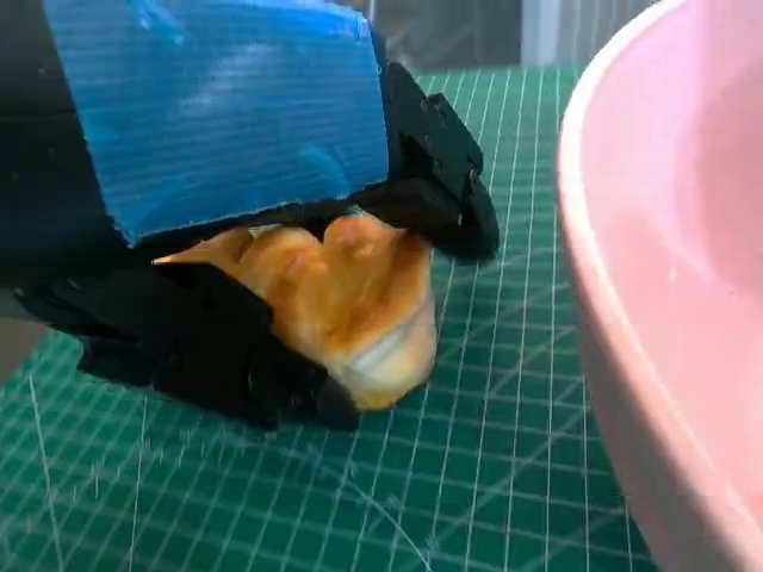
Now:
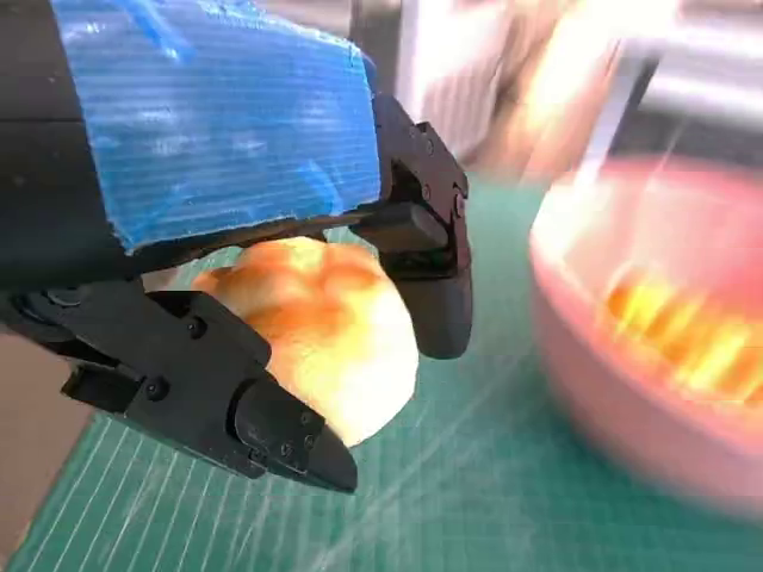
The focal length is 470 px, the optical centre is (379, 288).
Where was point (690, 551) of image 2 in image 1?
out of view
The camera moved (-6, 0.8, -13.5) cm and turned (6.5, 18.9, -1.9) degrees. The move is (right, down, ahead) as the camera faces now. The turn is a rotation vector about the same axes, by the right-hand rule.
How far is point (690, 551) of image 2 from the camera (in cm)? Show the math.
Same point in image 1: out of view, so can't triangulate
Depth by eye ≈ 20.2 cm
